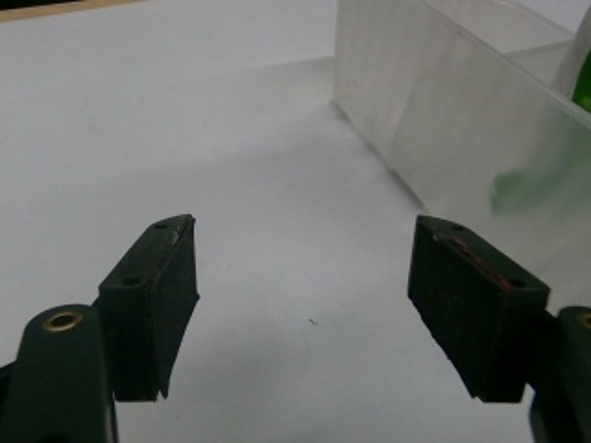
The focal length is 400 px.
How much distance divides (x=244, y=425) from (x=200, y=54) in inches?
10.74

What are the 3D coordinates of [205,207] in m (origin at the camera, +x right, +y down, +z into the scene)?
(-0.048, -0.007, 0.213)

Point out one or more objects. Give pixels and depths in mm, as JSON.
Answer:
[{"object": "container wall", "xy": [466, 120], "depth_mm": 174}]

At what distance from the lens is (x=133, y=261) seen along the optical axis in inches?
3.05

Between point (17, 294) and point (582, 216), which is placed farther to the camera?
point (17, 294)

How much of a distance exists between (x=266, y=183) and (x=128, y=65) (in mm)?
162

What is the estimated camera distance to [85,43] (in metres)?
0.31

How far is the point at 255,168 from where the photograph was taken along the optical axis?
23.5cm

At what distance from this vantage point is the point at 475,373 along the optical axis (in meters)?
0.08

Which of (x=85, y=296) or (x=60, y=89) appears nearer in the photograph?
(x=85, y=296)

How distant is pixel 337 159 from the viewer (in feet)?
0.81

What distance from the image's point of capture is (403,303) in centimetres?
18.7

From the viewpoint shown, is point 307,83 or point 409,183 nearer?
point 409,183

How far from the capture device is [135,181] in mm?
220

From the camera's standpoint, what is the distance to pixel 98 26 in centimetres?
33.2

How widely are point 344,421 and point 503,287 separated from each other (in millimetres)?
102

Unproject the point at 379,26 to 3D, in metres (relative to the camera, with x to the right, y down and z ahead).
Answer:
(0.042, -0.099, 0.206)

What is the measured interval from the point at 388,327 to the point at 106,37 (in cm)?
31.5
